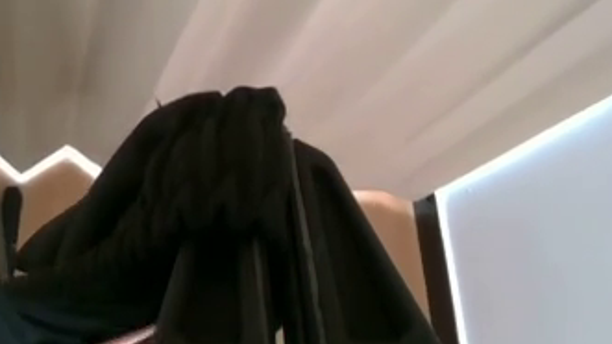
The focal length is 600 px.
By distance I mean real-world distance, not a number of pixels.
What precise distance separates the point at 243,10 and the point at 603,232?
802mm

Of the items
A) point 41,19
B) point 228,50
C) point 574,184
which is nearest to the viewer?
point 41,19

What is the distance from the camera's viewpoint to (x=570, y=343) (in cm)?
122.2

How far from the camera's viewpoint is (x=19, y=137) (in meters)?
1.058

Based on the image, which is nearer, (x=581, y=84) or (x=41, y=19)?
(x=41, y=19)

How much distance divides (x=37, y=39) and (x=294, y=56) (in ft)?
1.284

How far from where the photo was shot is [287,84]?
1.045 metres

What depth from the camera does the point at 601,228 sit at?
119.3cm

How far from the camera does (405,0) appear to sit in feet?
2.795

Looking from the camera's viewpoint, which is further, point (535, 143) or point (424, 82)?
point (535, 143)

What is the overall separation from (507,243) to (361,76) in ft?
1.931

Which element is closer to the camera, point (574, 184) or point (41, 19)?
point (41, 19)

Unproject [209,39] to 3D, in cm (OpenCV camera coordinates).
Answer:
(-14.9, -20.3, 89.8)

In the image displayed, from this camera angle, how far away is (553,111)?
1.242 metres

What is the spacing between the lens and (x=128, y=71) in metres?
0.942

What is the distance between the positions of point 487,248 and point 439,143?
285 mm

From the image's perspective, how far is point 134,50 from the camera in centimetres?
89.8

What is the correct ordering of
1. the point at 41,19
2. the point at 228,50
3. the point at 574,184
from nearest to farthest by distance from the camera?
the point at 41,19 → the point at 228,50 → the point at 574,184

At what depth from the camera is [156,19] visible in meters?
0.817

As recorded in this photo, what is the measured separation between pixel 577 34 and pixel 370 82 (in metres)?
0.323

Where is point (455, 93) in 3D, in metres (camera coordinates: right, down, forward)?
(0.268, -0.145, 1.140)

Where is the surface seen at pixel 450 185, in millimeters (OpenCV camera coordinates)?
(358, 34, 1580)

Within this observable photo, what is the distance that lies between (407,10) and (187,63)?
13.33 inches
